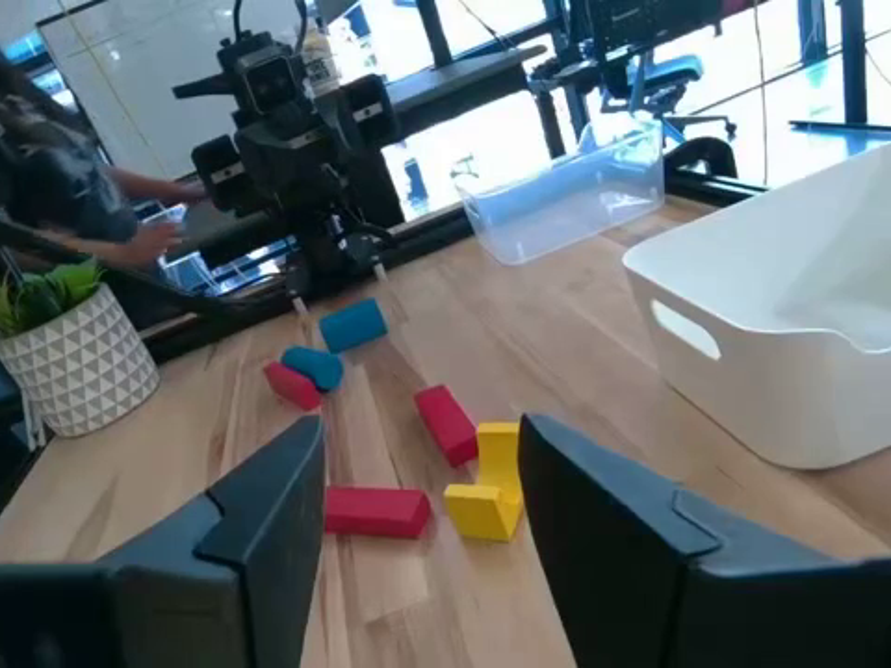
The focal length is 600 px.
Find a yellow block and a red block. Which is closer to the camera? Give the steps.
Yellow block: pixel (481, 509), depth ≈ 30.4 cm
Red block: pixel (387, 513), depth ≈ 33.9 cm
Depths: 30.4 < 33.9
Closer: yellow block
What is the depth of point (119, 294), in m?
0.725
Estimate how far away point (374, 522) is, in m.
0.341
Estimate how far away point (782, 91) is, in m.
3.406
